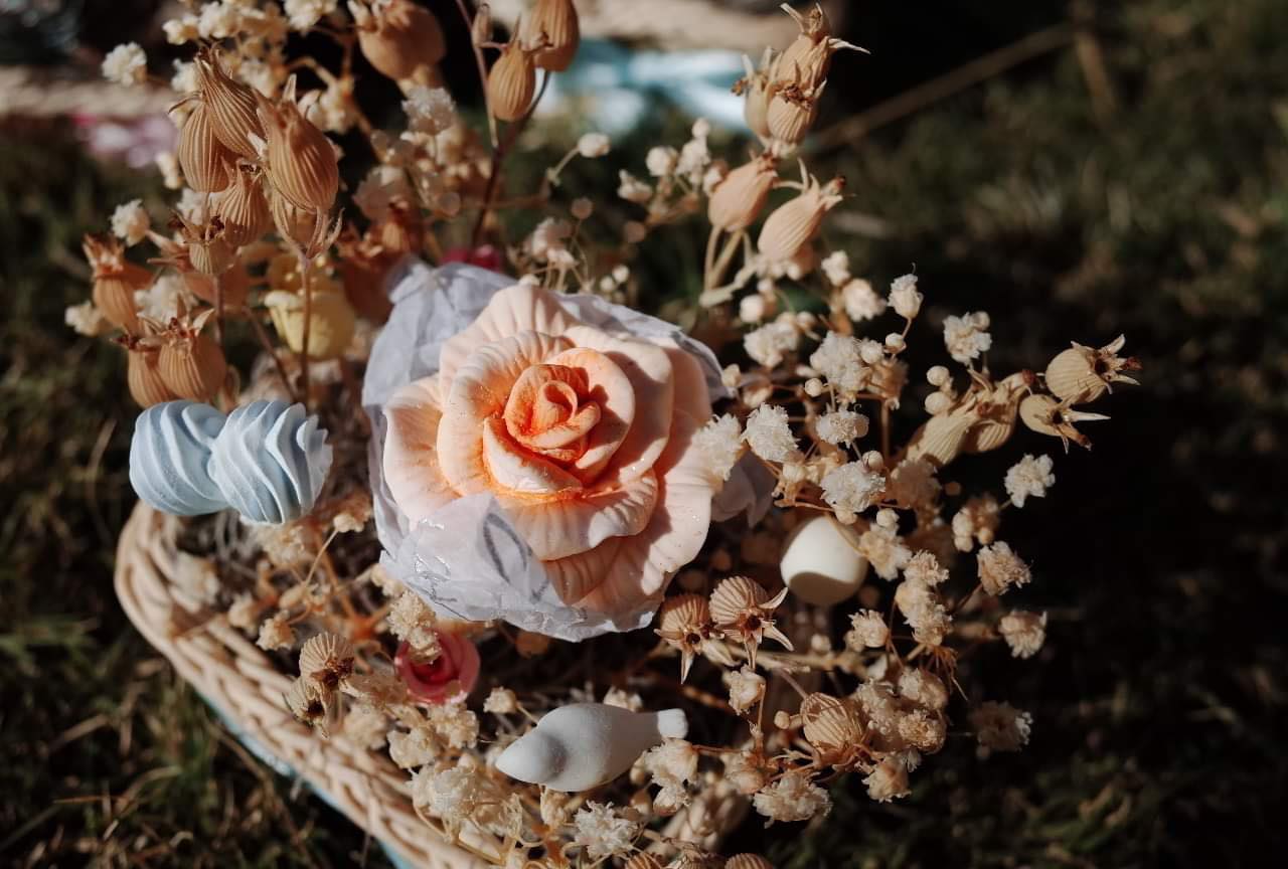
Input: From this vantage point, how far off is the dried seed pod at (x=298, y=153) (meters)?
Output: The dried seed pod at (x=298, y=153) sits about 0.283 meters away.
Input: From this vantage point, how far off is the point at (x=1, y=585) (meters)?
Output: The point at (x=1, y=585) sits about 0.435 meters away.
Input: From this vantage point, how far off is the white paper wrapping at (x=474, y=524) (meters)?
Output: The white paper wrapping at (x=474, y=524) sits about 0.295 meters away.
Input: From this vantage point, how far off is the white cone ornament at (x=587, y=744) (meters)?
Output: The white cone ornament at (x=587, y=744) sits about 0.303 meters away.
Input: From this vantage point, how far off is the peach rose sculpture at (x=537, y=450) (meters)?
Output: The peach rose sculpture at (x=537, y=450) sits about 0.299 meters away.
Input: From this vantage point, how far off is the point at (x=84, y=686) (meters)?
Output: The point at (x=84, y=686) sits about 0.424 meters away.
